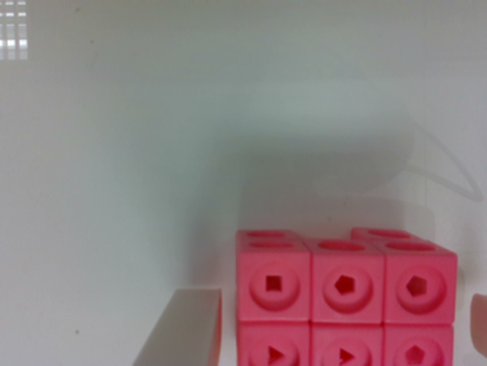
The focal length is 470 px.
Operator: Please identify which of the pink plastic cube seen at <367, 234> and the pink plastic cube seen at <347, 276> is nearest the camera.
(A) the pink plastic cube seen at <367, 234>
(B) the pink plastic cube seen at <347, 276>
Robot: (B) the pink plastic cube seen at <347, 276>
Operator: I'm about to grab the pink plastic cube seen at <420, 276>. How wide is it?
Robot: 0.7 inches
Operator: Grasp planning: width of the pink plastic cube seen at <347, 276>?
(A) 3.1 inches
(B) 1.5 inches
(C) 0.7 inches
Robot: (C) 0.7 inches
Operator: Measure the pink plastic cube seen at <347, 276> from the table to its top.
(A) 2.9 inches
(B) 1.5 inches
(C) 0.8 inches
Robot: (B) 1.5 inches
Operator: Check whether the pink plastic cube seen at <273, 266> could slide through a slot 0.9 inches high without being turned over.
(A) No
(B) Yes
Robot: (A) No
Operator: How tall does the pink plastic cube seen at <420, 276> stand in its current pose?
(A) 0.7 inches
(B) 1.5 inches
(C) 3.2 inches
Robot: (B) 1.5 inches
